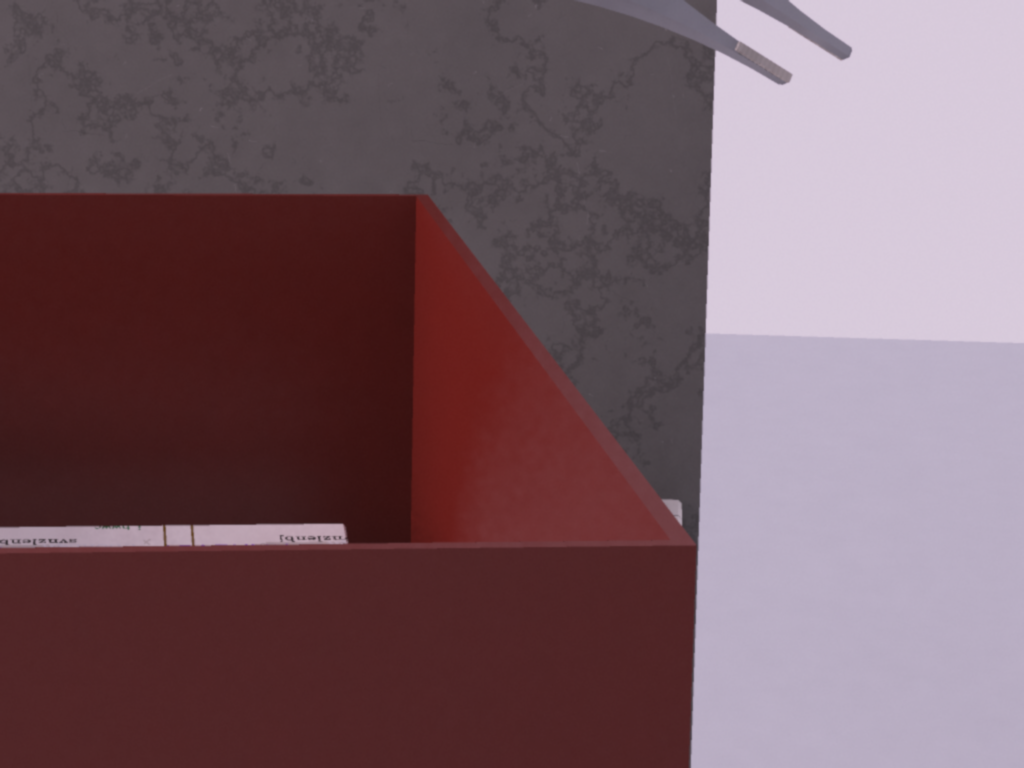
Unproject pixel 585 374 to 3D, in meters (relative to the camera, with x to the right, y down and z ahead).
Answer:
(0.040, -0.005, 1.743)

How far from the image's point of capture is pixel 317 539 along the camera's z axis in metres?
1.264

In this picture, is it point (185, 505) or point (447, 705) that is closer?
point (447, 705)

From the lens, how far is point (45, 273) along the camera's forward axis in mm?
1316

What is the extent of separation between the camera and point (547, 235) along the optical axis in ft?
5.673

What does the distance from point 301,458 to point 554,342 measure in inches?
16.29

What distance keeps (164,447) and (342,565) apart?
604 millimetres

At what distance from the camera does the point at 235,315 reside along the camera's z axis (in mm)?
1330

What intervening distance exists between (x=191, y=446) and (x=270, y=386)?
0.137 ft

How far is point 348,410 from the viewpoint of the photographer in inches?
52.94

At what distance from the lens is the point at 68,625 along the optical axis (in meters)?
0.737

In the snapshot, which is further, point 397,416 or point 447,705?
point 397,416

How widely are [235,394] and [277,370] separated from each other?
0.067 feet

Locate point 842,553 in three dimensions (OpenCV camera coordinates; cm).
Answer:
(42.6, 21.9, 409.3)

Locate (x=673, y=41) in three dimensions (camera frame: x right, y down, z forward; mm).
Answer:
(87, -184, 1705)

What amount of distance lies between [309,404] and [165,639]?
60.3 cm

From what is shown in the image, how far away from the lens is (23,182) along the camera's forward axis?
1.738 meters

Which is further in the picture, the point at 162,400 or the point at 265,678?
the point at 162,400

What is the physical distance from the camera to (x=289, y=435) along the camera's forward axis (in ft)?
4.407

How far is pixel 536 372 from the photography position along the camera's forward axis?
980mm

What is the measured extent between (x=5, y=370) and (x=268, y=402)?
110 mm
